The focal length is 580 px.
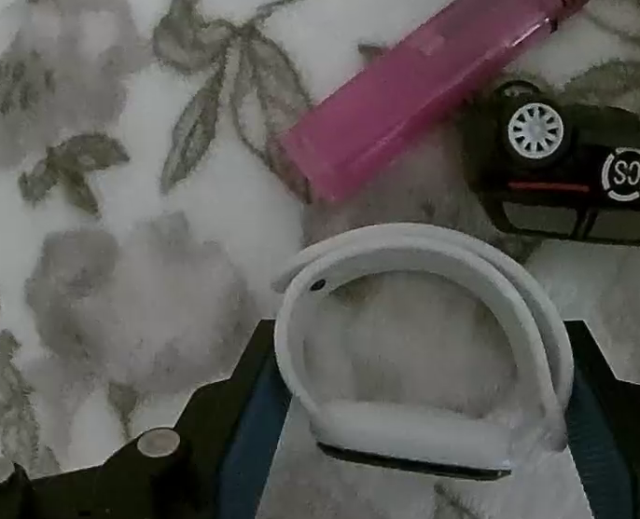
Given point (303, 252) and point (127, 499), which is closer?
point (127, 499)

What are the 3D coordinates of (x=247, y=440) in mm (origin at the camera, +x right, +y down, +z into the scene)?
(-12, 29, 89)

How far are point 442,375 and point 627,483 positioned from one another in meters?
0.056

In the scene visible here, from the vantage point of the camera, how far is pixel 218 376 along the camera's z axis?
131mm

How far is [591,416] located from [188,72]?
11.8 centimetres

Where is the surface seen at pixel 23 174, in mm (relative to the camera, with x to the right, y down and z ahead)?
(-84, -21, 145)

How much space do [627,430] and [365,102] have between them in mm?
83

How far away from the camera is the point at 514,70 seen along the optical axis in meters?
0.120

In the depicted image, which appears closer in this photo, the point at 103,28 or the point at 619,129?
the point at 619,129

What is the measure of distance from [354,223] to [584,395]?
61 mm

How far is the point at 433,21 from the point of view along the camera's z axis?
0.117 m

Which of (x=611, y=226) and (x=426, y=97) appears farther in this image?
(x=426, y=97)

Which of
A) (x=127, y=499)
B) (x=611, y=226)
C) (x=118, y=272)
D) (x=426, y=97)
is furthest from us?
(x=118, y=272)

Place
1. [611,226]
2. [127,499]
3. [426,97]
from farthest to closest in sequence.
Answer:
[426,97], [611,226], [127,499]

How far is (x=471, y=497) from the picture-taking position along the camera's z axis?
0.119 m

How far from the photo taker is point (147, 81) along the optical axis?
0.453 ft

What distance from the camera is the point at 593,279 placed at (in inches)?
4.55

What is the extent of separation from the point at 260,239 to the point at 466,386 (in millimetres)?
56

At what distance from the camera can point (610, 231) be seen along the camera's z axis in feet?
0.319

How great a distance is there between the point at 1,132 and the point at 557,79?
15.2 centimetres

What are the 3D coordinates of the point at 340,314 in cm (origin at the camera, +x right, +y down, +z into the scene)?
(0.4, 1.2, 12.6)

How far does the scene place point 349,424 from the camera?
0.103m

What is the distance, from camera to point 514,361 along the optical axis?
0.388 ft
